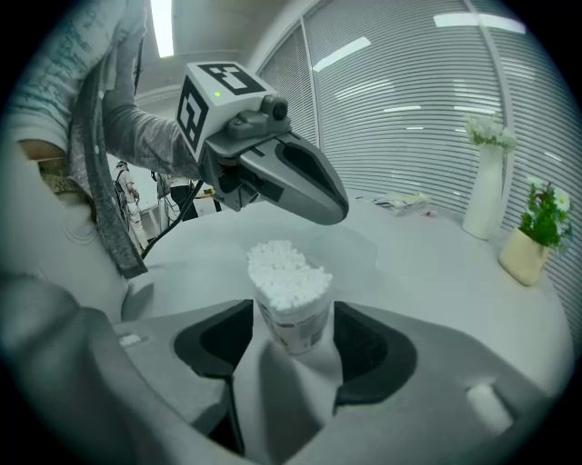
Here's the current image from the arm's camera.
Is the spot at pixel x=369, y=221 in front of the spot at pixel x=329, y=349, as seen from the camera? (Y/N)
N
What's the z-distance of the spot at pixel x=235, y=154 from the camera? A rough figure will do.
9 centimeters
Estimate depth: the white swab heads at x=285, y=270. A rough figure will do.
8 centimeters
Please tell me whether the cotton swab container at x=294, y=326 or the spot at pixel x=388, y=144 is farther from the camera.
The spot at pixel x=388, y=144
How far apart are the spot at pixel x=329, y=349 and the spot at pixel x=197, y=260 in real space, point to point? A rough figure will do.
27 centimeters
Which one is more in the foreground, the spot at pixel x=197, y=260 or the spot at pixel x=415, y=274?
The spot at pixel x=415, y=274
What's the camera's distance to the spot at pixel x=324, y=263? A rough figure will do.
20 centimeters
